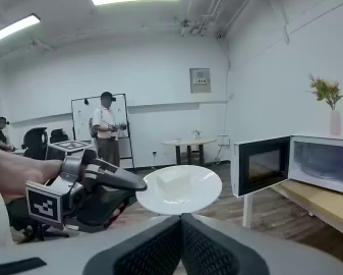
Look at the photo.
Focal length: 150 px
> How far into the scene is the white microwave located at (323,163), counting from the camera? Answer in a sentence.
I'd estimate 0.66 meters.
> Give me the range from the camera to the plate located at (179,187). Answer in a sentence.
The depth is 0.26 meters.
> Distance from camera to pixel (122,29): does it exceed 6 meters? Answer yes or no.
no
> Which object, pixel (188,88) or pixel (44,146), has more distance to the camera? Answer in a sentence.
Pixel (188,88) is further away.
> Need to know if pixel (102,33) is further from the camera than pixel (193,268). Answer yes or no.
yes
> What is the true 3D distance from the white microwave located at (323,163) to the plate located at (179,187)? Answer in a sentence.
I get 0.95 meters.
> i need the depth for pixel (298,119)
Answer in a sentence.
The camera is 1.48 meters from pixel (298,119).
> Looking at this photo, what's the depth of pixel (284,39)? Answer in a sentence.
It's 1.46 meters away.
